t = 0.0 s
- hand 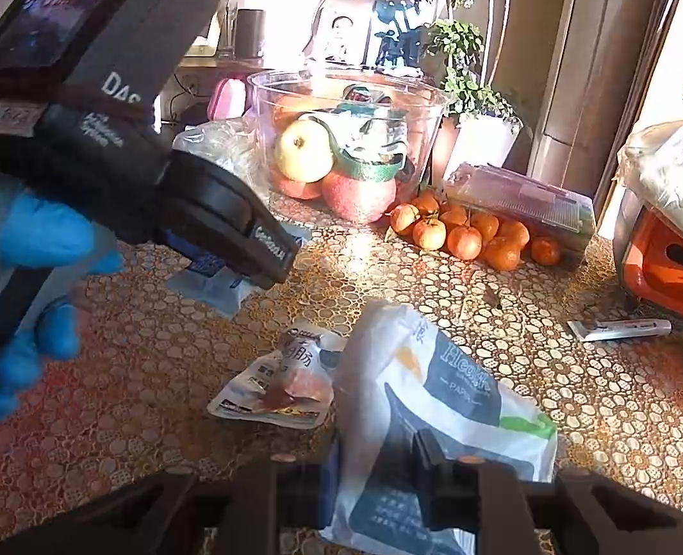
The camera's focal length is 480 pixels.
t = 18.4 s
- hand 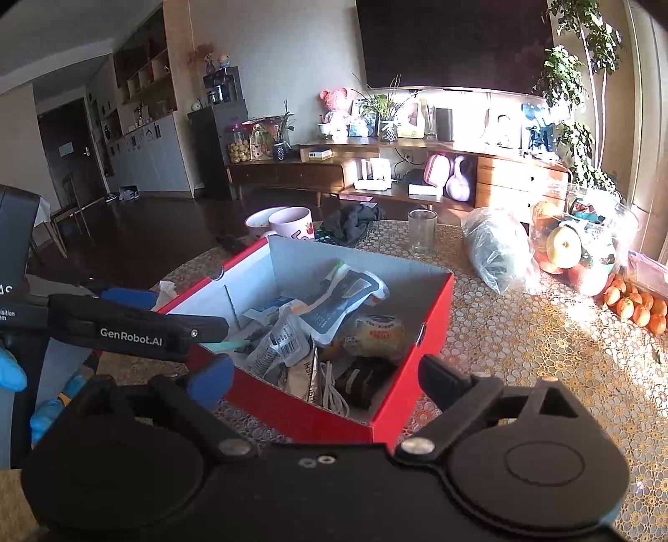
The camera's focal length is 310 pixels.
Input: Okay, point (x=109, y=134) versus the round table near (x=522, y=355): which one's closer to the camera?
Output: The round table near (x=522, y=355)
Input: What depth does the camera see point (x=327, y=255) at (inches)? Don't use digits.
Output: Sixteen inches
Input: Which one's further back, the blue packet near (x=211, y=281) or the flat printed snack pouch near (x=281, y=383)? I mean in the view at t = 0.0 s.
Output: The flat printed snack pouch
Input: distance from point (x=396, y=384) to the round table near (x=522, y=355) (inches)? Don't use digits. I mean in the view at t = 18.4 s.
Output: Nine inches
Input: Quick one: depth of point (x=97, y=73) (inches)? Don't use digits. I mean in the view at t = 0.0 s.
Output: Four inches
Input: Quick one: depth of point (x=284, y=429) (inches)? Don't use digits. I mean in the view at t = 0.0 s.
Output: Eleven inches
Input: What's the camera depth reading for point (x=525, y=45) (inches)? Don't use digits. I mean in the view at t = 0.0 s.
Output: Fifty-nine inches
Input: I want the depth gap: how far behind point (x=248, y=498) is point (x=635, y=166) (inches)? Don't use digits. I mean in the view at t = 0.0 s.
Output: Twelve inches
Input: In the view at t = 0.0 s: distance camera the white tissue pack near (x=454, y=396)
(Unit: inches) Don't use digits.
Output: Six inches
